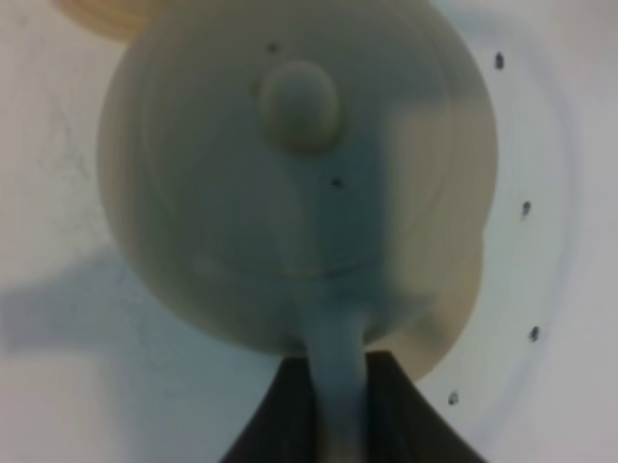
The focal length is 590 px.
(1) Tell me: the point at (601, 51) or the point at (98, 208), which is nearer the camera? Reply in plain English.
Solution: The point at (98, 208) is closer to the camera.
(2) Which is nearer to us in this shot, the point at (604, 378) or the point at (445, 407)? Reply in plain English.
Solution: Closer: the point at (445, 407)
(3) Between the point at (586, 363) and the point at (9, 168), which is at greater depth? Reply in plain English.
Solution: It would be the point at (586, 363).
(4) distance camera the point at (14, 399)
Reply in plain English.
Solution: The camera is 19.4 cm from the point at (14, 399).
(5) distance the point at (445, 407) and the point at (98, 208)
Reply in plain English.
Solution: Estimated: 20.2 cm.
